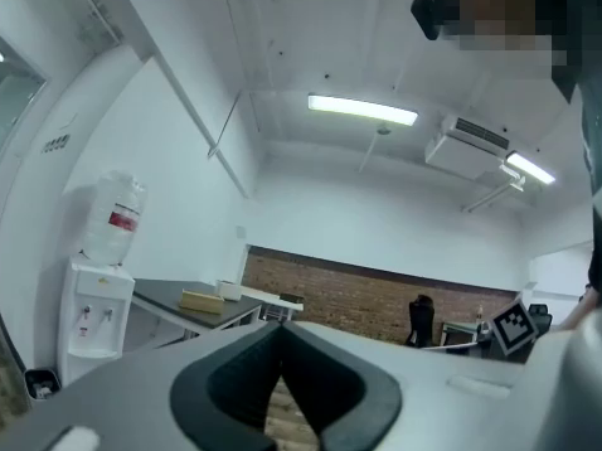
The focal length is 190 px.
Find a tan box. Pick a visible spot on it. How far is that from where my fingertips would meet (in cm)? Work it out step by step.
Where the fingertips would meet: at (292, 321), depth ≈ 11.0 cm
Tan box: at (200, 302), depth ≈ 92.8 cm
Forward = object depth − fingertip depth = 92.8 − 11.0 = 81.8 cm
Right of the fingertips ≈ -42.1 cm
Down from the fingertips ≈ 31.1 cm
Straight-line distance = √(forward² + right² + down²) = √(81.8² + (-42.1)² + 31.1²) = 97.1 cm
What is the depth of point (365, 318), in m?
2.562
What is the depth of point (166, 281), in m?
1.415
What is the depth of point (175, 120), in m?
1.210
